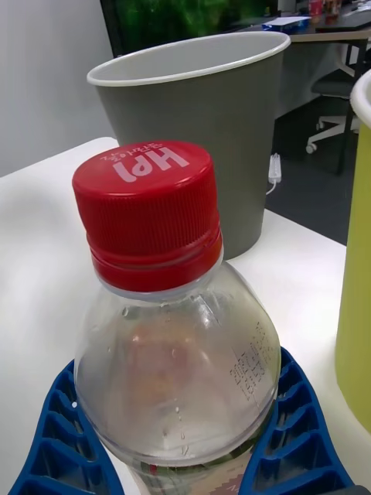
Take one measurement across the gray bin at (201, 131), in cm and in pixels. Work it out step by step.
Real size ≈ 17.5 cm
Edge pixels: (110, 123), (270, 148)
Size in the image = √((270 − 110)² + (148 − 123)²) = 162 px
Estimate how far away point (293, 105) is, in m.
2.629
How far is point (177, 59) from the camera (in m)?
0.399
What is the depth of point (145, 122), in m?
0.279
